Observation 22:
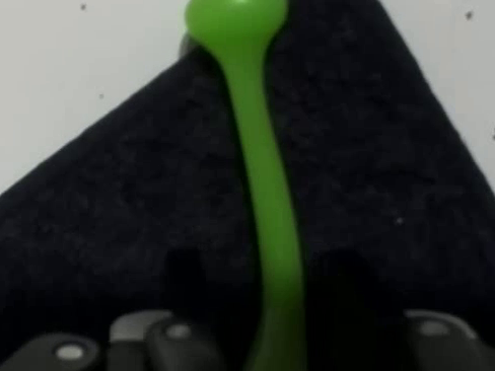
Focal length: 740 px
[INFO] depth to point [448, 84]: 18 centimeters.
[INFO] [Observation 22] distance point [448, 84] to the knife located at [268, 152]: 4 centimeters.
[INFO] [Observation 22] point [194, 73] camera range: 16 centimeters.
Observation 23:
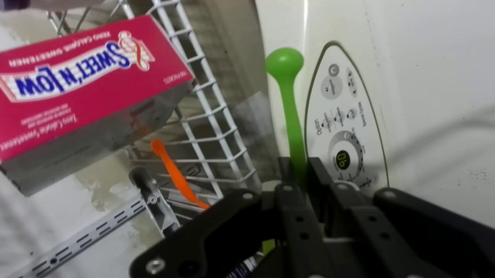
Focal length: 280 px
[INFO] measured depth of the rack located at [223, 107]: 28 centimeters.
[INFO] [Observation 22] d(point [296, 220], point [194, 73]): 4 centimeters.
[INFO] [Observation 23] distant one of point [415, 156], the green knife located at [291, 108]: Point [415, 156].
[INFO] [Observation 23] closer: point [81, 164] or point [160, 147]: Point [81, 164].
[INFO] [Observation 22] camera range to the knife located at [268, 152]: 17 centimeters.
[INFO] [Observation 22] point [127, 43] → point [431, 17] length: 7 centimeters.
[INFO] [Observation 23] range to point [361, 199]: 12 centimeters.
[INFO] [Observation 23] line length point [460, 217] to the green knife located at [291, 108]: 10 centimeters.
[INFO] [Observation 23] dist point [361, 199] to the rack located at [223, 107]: 18 centimeters.
